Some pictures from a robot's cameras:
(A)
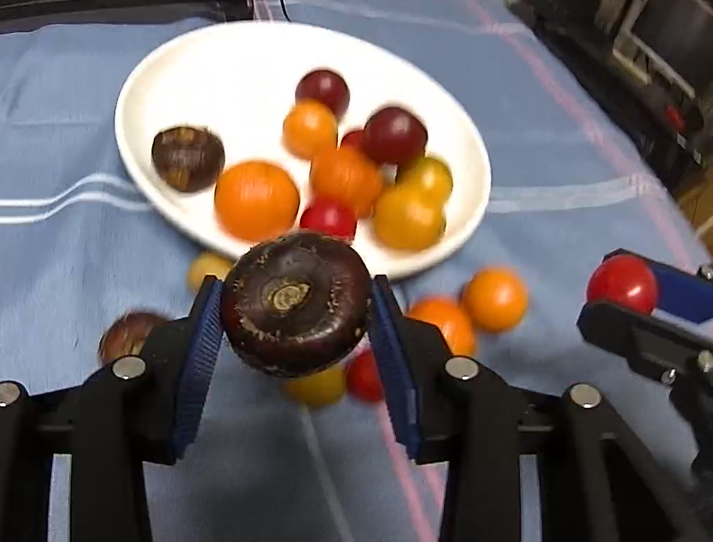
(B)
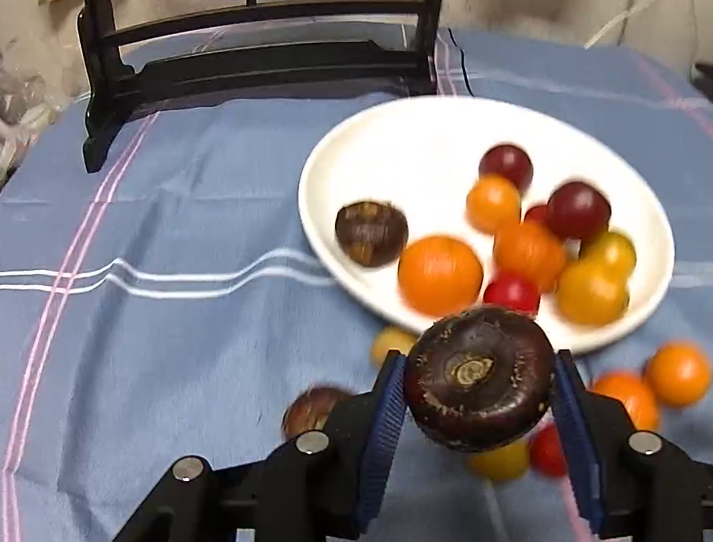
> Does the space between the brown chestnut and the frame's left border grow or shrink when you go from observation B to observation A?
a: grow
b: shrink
b
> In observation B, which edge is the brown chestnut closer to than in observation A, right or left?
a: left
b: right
b
